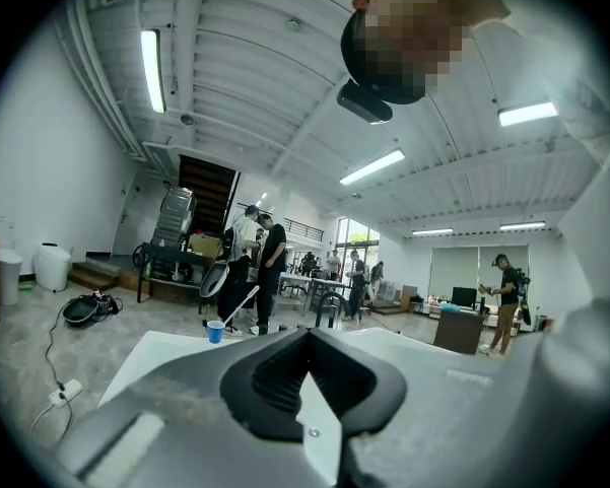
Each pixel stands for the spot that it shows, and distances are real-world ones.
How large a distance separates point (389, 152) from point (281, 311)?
3.170m

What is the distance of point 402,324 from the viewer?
121.74 inches

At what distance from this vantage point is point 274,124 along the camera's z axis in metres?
1.871

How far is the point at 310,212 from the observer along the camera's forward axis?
17.877ft

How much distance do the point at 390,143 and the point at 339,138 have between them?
72.2cm

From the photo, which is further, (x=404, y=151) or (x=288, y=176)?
(x=288, y=176)

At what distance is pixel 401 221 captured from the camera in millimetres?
4071

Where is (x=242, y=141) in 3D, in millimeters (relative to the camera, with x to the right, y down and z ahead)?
(-1068, -1769, 2262)

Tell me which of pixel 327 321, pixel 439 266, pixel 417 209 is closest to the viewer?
pixel 327 321

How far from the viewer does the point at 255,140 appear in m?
2.233

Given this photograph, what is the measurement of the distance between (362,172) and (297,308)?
2.950 meters

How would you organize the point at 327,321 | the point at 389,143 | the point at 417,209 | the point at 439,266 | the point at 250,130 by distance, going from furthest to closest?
1. the point at 439,266
2. the point at 417,209
3. the point at 327,321
4. the point at 250,130
5. the point at 389,143

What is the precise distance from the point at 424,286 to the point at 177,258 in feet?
21.788

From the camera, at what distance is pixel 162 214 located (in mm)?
2115

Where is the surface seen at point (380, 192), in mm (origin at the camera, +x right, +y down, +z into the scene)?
(1479, -1035, 2791)

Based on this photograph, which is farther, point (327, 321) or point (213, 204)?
point (213, 204)

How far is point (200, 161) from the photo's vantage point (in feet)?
8.487

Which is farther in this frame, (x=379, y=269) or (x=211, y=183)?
(x=379, y=269)

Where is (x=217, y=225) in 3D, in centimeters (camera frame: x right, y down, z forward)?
(-232.8, -50.6, 376.8)

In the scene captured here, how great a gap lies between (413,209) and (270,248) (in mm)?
3525

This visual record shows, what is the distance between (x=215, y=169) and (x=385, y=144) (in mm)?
3206

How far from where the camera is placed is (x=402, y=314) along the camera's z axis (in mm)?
4173

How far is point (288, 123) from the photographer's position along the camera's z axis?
183.0 centimetres
